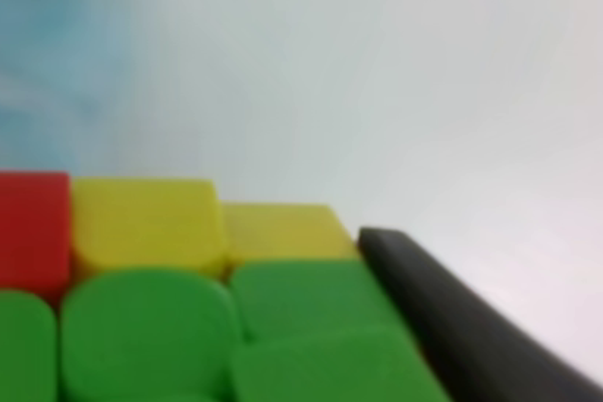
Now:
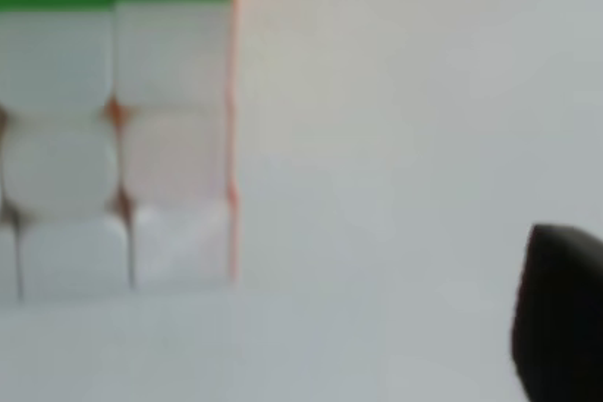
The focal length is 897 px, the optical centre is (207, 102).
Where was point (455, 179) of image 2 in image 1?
out of view
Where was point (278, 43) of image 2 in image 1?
[562, 222]
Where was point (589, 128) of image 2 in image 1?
out of view
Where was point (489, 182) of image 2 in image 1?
out of view
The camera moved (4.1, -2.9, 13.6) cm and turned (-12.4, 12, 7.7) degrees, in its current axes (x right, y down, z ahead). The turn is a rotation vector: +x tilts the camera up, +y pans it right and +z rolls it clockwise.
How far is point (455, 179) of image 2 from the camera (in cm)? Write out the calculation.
Same point in image 1: out of view, so can't triangulate
Estimated depth: about 24.0 cm
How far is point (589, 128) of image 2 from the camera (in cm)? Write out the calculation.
Same point in image 1: out of view, so can't triangulate
Estimated depth: about 23.7 cm
